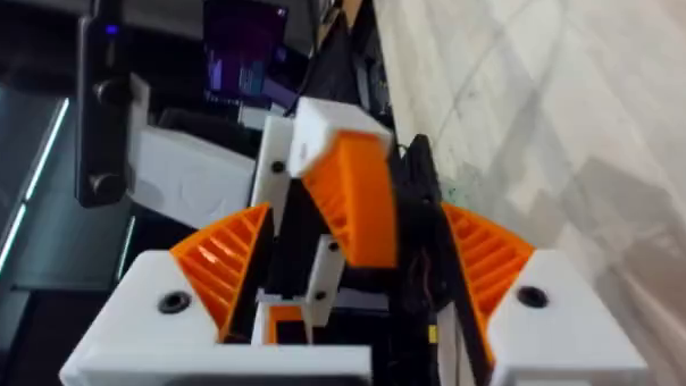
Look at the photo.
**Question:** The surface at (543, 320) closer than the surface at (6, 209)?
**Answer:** Yes.

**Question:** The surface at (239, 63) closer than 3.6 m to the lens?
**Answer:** Yes.

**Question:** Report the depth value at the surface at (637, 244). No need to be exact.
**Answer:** 0.22 m.

